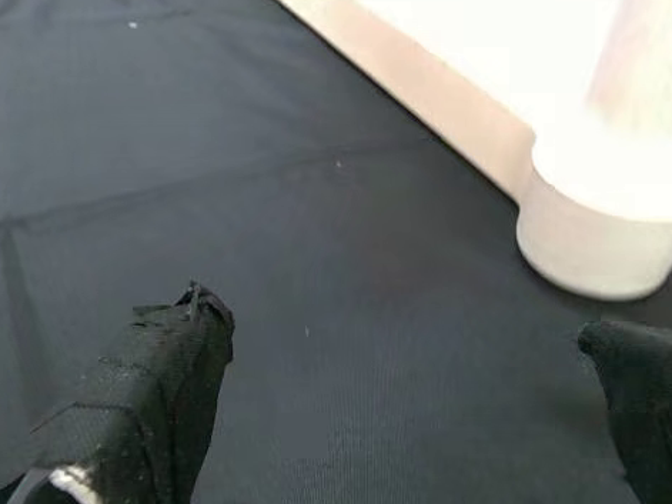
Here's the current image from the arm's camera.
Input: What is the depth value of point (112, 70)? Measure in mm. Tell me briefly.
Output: 341 millimeters, roughly.
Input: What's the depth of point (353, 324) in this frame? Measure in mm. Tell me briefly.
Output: Point (353, 324) sits about 206 millimeters away.
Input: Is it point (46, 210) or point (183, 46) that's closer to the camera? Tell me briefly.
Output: The closer one is point (46, 210).
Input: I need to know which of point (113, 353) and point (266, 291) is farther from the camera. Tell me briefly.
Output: Point (266, 291) is farther.
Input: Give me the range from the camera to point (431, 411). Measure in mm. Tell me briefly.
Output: Somewhere near 180 millimeters.
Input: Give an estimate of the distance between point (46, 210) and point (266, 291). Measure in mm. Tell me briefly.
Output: Best guess: 105 millimeters.
